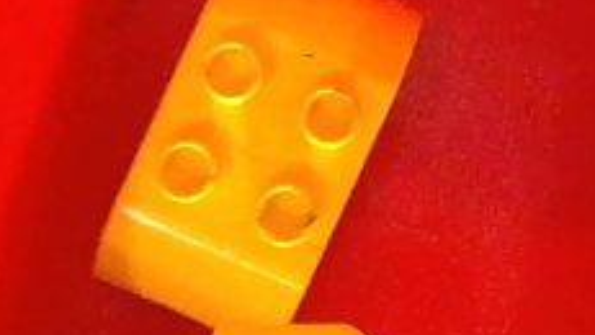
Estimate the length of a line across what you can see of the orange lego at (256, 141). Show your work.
Actual size ≈ 3.1 cm
Edges: (162, 98), (352, 185)
Size in pixels = √((352 - 162)² + (185 - 98)²) = 209 px
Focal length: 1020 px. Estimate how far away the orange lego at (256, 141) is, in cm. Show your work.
Depth = focal length · actual size / size in pixels = 1020 · 3.1 / 209 = 15.1 cm
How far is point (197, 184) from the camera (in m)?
0.149
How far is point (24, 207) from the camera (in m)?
0.149
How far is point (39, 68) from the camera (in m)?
0.142
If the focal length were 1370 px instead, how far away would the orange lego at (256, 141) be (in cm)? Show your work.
Depth = focal length · actual size / size in pixels = 1370 · 3.1 / 209 = 20.3 cm
